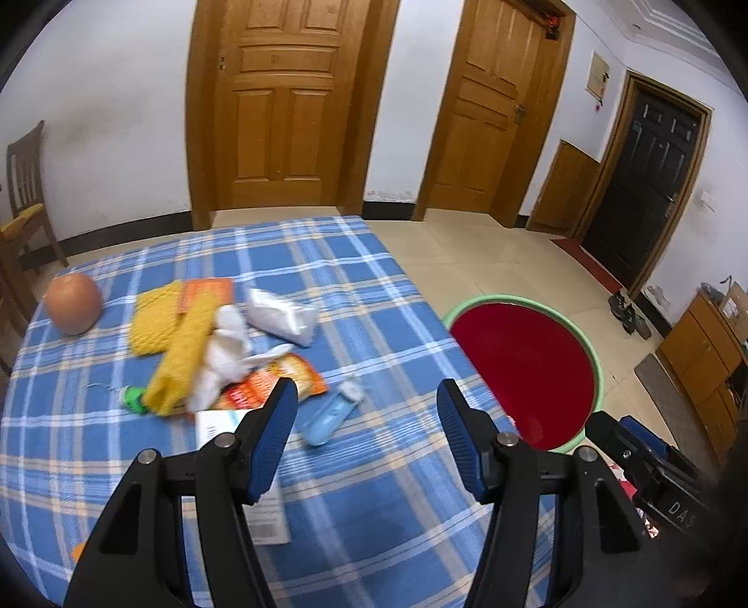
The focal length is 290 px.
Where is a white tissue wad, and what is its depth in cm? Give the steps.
Position in the image: (289, 319)
Opposite edges: (274, 335), (286, 298)
Span in pixels = √((286 - 274)² + (335 - 298)²) = 39 px
Physical span ≈ 3.4 cm
Depth = focal length · physical span / span in pixels = 290 · 3.4 / 39 = 25.3 cm
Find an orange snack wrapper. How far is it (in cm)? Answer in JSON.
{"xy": [253, 391], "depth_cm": 18.9}
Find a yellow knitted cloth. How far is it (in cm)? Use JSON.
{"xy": [157, 319], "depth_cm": 21.6}
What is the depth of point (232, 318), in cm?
18.3
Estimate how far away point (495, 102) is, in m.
1.506
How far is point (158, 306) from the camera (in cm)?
22.9
